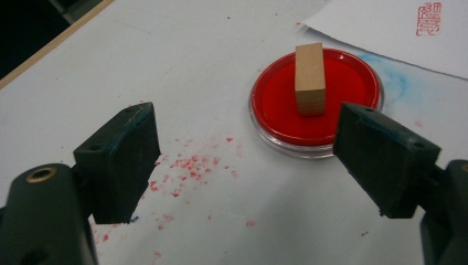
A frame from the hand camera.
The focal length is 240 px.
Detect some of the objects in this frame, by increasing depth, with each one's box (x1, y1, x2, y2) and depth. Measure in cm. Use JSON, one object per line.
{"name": "wooden stamp block", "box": [295, 43, 326, 116], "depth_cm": 12.6}
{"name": "red ink pad", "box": [249, 49, 383, 158], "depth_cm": 14.7}
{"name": "white paper sheet", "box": [304, 0, 468, 78], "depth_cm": 15.9}

